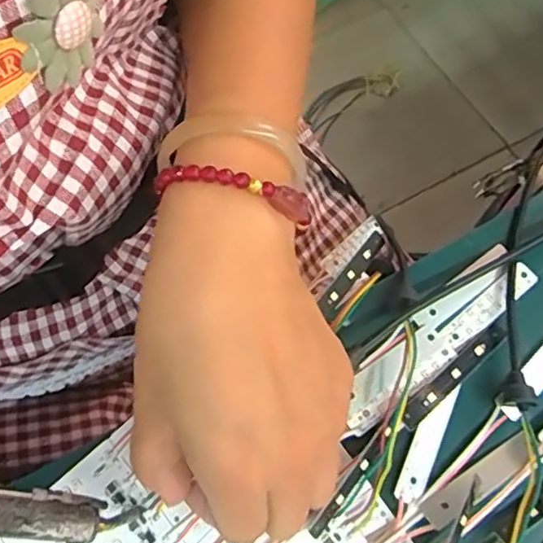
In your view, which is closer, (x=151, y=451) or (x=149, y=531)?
(x=151, y=451)

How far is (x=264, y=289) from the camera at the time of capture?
0.21 metres

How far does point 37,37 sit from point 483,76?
46.36 inches

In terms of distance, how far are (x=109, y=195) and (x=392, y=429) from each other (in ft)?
0.50

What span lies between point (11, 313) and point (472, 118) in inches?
39.72

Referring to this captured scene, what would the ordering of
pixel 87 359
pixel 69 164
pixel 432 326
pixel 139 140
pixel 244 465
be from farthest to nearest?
pixel 87 359 > pixel 432 326 > pixel 139 140 > pixel 69 164 > pixel 244 465

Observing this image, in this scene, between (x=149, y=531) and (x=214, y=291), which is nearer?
(x=214, y=291)

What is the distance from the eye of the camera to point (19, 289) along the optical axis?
31.2 cm

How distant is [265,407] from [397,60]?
3.773 ft

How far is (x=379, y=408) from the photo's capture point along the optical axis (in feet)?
0.90

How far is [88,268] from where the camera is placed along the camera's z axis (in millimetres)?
327

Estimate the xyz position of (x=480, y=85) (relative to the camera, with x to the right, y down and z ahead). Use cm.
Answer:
(40.6, -36.4, 117.1)

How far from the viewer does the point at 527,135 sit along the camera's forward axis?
1.09m

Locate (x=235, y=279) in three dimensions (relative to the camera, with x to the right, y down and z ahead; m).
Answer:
(-0.013, 0.002, 0.209)

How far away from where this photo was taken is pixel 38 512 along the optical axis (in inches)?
8.69

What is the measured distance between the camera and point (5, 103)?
0.17 metres

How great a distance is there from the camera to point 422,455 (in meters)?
0.27

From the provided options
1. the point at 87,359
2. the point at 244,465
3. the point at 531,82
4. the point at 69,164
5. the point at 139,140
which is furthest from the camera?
the point at 531,82

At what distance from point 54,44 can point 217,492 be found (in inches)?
6.06

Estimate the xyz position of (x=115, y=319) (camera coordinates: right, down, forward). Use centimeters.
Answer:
(-9.1, 2.7, 34.8)

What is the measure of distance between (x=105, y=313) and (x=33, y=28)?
8.12 inches

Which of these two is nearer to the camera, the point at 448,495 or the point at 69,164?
the point at 69,164

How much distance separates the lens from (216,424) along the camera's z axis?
202 mm
